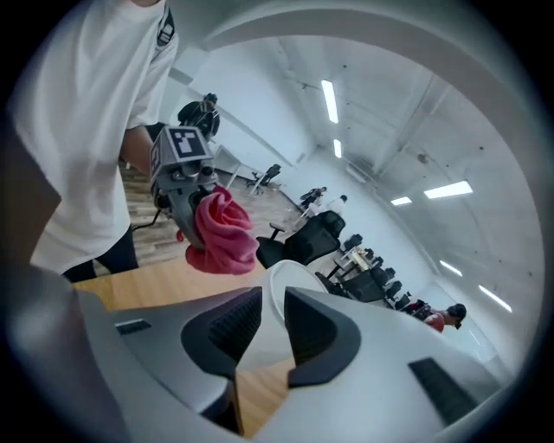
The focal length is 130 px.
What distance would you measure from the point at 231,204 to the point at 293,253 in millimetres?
1442

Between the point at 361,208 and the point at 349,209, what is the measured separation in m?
0.49

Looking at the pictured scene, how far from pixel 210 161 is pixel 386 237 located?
589.1 centimetres

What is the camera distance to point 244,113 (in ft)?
8.67

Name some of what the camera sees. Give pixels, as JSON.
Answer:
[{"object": "white shade", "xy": [279, 298]}]

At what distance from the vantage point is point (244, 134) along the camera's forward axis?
3081 millimetres

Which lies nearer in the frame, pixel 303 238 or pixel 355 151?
pixel 303 238

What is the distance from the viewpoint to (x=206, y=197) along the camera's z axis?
0.477 feet

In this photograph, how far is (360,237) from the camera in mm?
4590

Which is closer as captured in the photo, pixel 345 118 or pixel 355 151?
pixel 345 118

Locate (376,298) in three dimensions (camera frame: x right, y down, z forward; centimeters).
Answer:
(115.0, 88.8, 113.6)

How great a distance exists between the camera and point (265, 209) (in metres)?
3.45

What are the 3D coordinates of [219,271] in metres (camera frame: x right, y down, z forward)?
(-0.071, 0.064, 0.150)

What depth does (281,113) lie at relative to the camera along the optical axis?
10.527 feet

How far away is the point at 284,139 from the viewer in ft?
13.32

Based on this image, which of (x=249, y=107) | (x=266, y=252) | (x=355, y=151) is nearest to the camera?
(x=266, y=252)

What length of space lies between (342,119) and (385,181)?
9.322ft

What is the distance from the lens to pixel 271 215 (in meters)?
3.45
